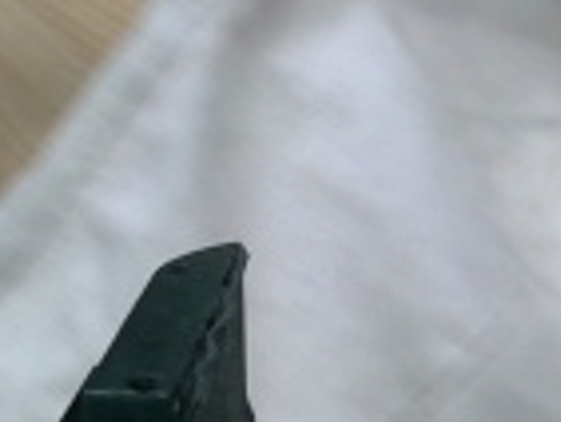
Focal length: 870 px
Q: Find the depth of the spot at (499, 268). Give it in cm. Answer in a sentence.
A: It's roughly 18.7cm from the lens.
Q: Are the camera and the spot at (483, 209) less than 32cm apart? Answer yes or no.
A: yes
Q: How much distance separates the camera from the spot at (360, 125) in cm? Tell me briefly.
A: Roughly 20.3cm from the viewpoint.
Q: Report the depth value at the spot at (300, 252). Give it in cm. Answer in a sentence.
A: It's about 19.9cm away.
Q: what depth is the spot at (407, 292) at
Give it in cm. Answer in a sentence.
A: I'd estimate 18.6cm.
